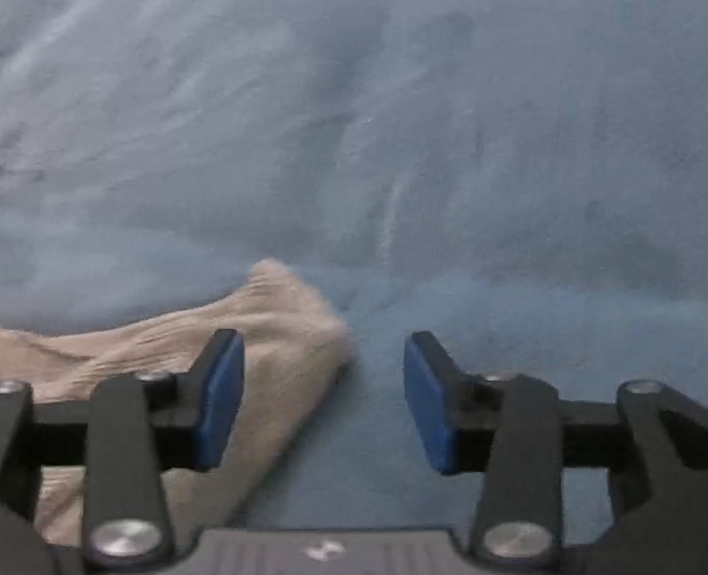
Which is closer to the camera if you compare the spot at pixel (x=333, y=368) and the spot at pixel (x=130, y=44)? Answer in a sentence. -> Of the spot at pixel (x=333, y=368) and the spot at pixel (x=130, y=44), the shallower in depth is the spot at pixel (x=333, y=368).
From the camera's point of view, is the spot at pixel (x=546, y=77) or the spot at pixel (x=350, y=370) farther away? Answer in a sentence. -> Of the two, the spot at pixel (x=350, y=370) and the spot at pixel (x=546, y=77), the farther is the spot at pixel (x=546, y=77).
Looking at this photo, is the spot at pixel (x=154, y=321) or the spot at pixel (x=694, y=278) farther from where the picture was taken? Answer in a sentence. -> In terms of distance to the camera, between the spot at pixel (x=154, y=321) and the spot at pixel (x=694, y=278) the larger belongs to the spot at pixel (x=154, y=321).
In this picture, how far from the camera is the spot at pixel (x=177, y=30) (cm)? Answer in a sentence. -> The estimated depth of the spot at pixel (x=177, y=30) from the camera is 36.1 cm.
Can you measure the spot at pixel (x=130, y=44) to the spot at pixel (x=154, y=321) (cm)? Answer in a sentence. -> The estimated distance from the spot at pixel (x=154, y=321) to the spot at pixel (x=130, y=44) is 21.4 cm.
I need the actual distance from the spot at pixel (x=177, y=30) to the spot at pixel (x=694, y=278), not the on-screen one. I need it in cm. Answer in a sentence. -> Measured point to point, the spot at pixel (x=177, y=30) and the spot at pixel (x=694, y=278) are 31.1 cm apart.
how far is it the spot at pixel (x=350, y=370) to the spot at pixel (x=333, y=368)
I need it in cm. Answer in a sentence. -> The real-world distance between the spot at pixel (x=350, y=370) and the spot at pixel (x=333, y=368) is approximately 0.8 cm.
